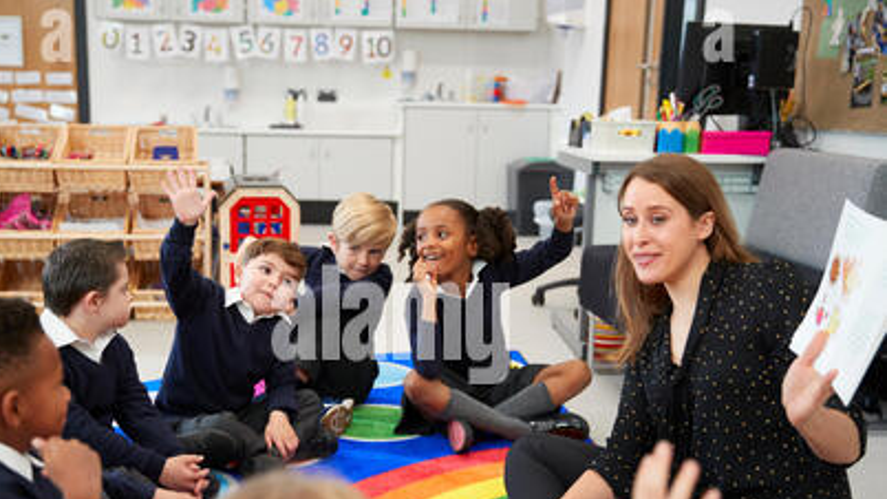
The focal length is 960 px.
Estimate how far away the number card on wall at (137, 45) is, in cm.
717.6
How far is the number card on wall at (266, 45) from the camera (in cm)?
718.4
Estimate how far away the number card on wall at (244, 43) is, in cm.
716.8
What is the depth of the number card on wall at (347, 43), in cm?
726.2
